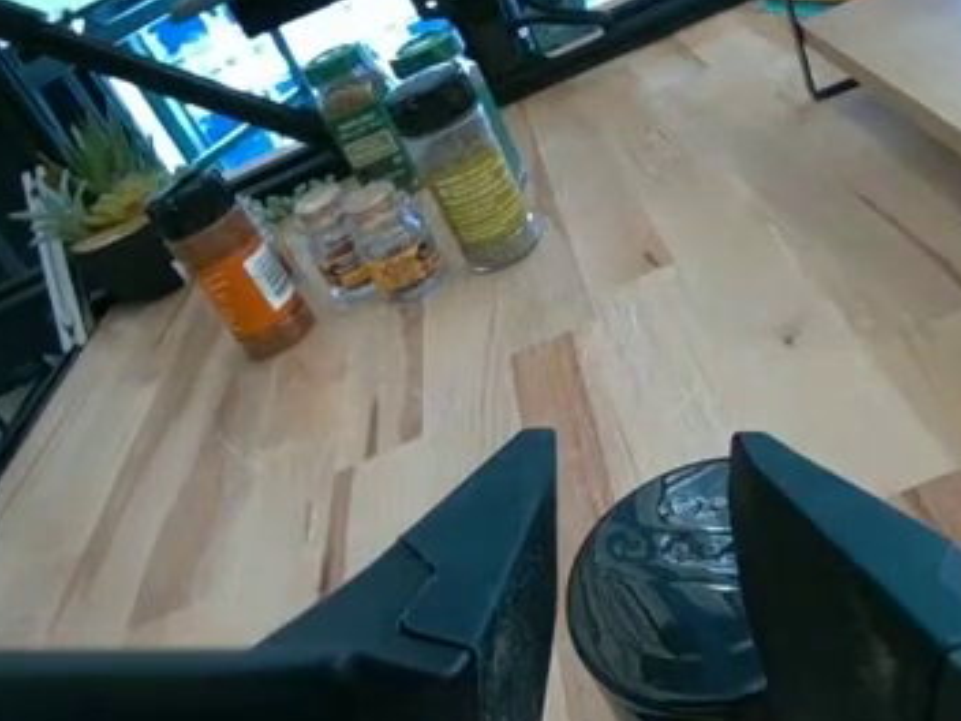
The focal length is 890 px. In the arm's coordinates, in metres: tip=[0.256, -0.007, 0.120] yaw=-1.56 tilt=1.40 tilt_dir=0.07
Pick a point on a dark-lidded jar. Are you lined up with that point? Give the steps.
Dark-lidded jar: at (672, 613)
Going straight down, the gripper lands at: (705, 595)
Error right in the image ≈ -0.005 m
Error up in the image ≈ -0.002 m
Image right, in the arm's axes = (cos(yaw), sin(yaw)) = (cos(-1.56), sin(-1.56)) = (0.011, -1.000)
Image up, in the arm's axes = (-sin(yaw), cos(yaw)) = (1.000, 0.011)
Move = error right × image right + error up × image up = -0.005 × (0.011, -1.000) + (-0.002) × (1.000, 0.011) = (-0.002, 0.005) m
Target = tip + move = (0.256, -0.007) + (-0.002, 0.005) = (0.254, -0.002) m
Length of the move = √((-0.002)² + 0.005²) = 0.005 m
Lined up (within 0.02 m)? 0.005 < 0.02, so yes
